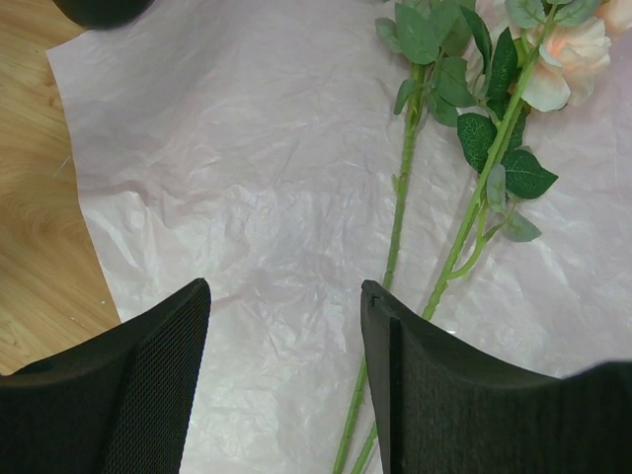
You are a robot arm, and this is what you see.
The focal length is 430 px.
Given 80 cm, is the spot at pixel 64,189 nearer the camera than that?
yes

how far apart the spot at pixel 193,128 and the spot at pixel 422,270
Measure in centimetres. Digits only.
19.8

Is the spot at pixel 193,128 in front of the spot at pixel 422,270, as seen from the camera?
no

